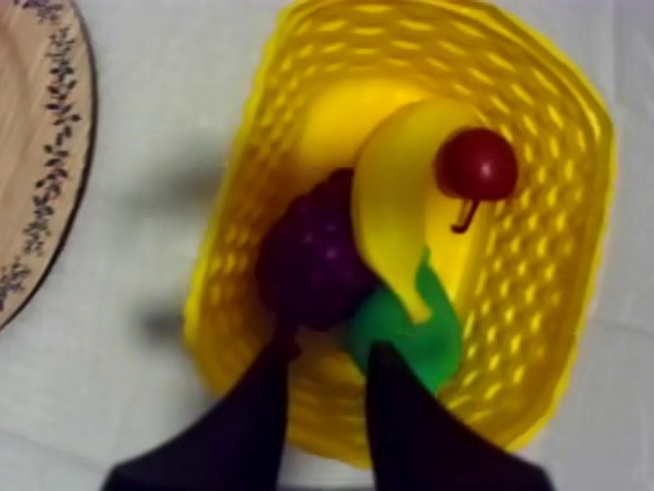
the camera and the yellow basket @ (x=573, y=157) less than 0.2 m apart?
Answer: no
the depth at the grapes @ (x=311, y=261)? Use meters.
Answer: The grapes @ (x=311, y=261) sits about 0.251 m away.
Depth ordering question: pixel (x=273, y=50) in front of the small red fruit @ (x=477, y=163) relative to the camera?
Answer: yes
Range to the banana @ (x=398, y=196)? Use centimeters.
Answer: Looks like 24.0 cm.
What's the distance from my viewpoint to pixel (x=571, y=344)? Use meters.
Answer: Pixel (x=571, y=344) sits about 0.221 m away.
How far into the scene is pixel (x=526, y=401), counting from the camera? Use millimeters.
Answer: I'd estimate 230 mm.
